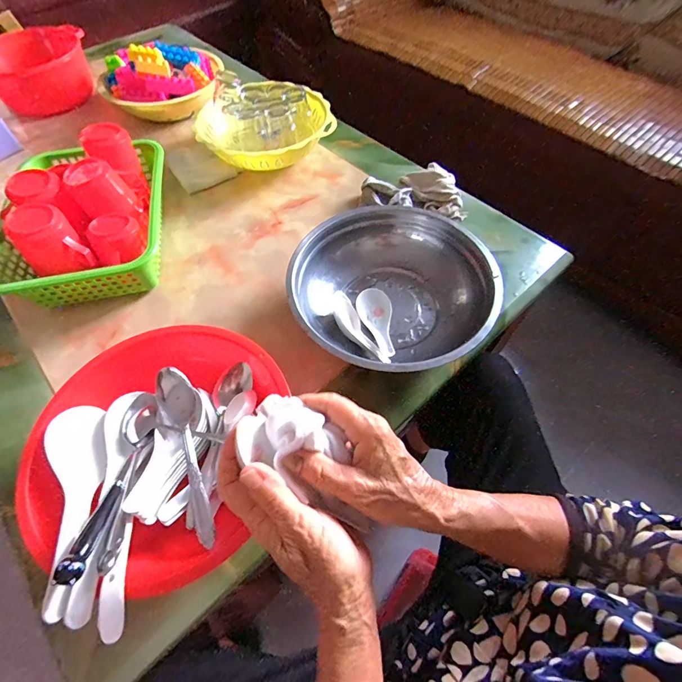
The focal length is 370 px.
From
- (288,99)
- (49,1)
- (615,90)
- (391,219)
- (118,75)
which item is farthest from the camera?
(49,1)

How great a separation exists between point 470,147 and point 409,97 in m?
0.243

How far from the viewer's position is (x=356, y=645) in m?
0.236

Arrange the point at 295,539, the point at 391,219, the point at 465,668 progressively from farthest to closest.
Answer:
the point at 391,219 → the point at 465,668 → the point at 295,539

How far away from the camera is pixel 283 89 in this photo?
2.156 feet

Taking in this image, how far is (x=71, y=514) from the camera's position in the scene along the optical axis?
1.047 ft

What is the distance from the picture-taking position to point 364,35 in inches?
44.72

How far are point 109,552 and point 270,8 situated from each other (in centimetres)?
163.6

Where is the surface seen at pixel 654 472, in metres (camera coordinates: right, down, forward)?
(0.545, 0.229, 0.648)

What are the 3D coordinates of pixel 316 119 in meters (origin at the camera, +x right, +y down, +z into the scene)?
(-0.046, -0.421, 0.705)

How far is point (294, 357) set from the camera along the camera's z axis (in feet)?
1.637

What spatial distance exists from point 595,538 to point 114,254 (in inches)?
24.05

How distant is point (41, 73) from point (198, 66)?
0.349 metres

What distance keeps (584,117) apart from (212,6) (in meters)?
1.335

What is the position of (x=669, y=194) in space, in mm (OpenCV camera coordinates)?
(711, -317, 805)

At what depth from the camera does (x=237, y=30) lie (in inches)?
54.80

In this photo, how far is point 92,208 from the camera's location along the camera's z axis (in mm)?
526

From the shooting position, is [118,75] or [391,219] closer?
[391,219]

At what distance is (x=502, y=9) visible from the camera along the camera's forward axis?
115.7cm

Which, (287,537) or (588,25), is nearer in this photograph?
(287,537)

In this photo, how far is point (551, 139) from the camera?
940 mm

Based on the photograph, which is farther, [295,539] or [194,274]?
[194,274]

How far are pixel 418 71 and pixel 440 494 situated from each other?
45.28 inches
